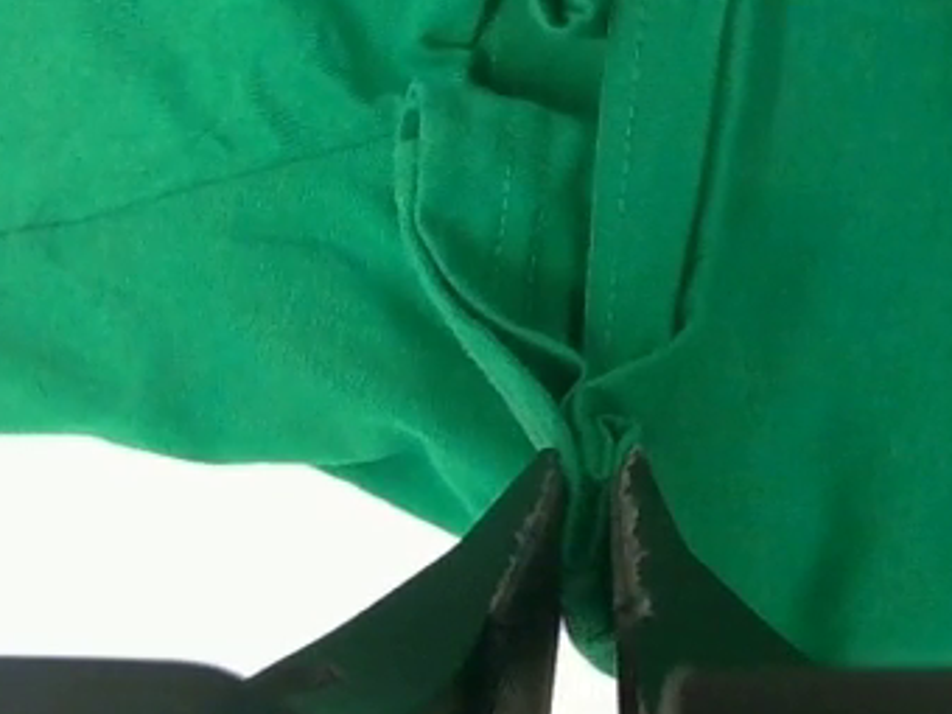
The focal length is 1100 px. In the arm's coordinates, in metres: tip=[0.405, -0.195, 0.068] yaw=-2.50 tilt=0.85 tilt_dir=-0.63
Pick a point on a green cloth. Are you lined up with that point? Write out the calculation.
Green cloth: at (945, 105)
Going straight down, the gripper lands at: (632, 451)
Gap right in the image: about 0.043 m
Gap up in the image: about 0.053 m
Image right, in the arm's axes = (cos(yaw), sin(yaw)) = (cos(-2.50), sin(-2.50)) = (-0.801, -0.598)
Image up, in the arm's axes = (-sin(yaw), cos(yaw)) = (0.598, -0.801)
Move = gap right * image right + gap up * image up = 0.043 * (-0.801, -0.598) + 0.053 * (0.598, -0.801) = (-0.003, -0.068) m
Target = tip + move = (0.405, -0.195) + (-0.003, -0.068) = (0.402, -0.263) m
Distance to move = sqrt((-0.003)^2 + (-0.068)^2) = 0.068 m
Lined up (within 0.02 m)? 0.068 >= 0.02, so no
